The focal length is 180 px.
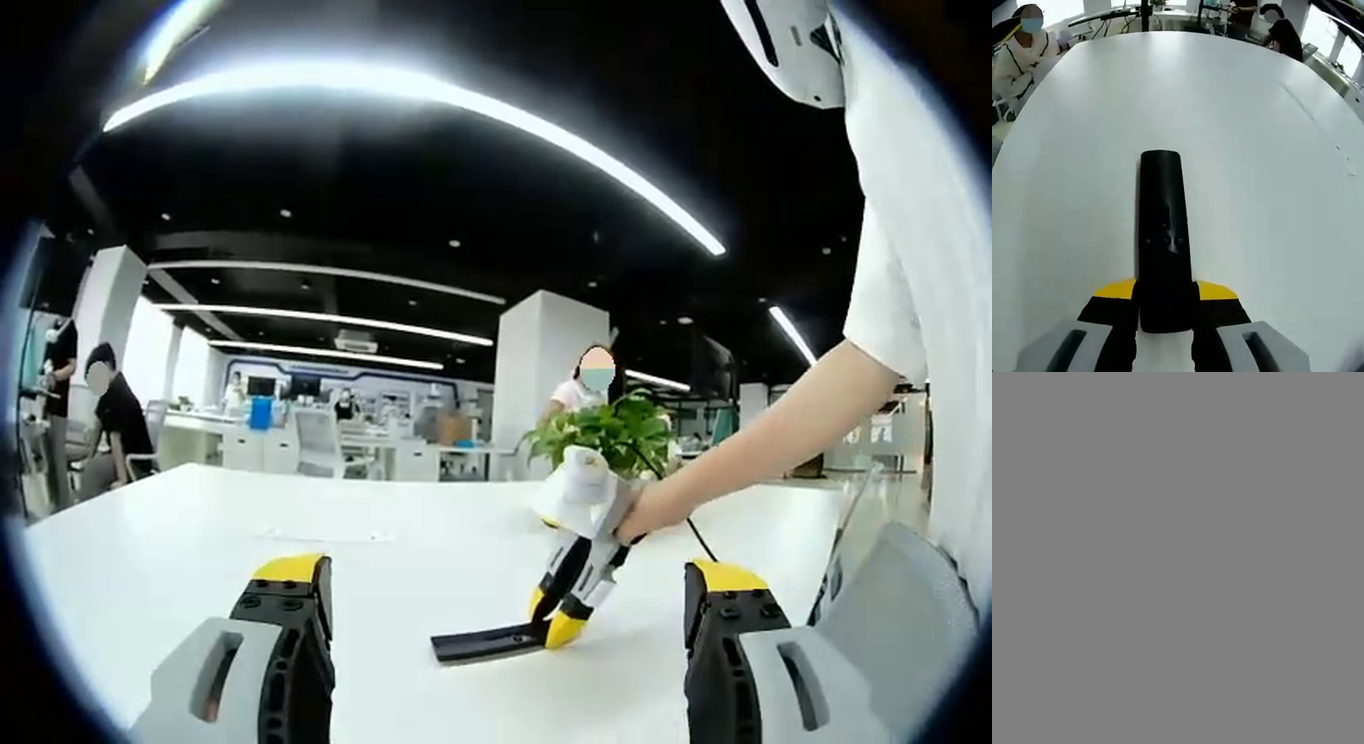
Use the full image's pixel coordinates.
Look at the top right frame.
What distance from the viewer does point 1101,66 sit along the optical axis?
298 mm

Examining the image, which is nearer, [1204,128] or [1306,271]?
[1306,271]

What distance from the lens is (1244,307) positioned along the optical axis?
0.115m

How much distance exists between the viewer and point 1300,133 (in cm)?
23.9

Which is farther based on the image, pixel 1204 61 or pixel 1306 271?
pixel 1204 61

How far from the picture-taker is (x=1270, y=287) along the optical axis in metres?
0.124

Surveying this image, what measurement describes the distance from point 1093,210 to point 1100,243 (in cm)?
3.2

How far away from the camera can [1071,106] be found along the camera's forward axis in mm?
221

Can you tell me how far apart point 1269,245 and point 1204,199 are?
0.248 feet

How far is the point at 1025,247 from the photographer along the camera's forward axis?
117 mm

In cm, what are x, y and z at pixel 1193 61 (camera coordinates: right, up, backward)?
(4.1, 28.2, -33.2)

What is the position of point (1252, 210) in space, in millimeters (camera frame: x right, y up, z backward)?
(71, -23, -159)

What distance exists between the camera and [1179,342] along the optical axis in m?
0.098

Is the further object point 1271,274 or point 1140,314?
point 1271,274

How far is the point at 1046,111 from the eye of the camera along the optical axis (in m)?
0.214

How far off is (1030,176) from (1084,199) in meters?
0.088

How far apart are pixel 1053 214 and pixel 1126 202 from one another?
7.3 centimetres
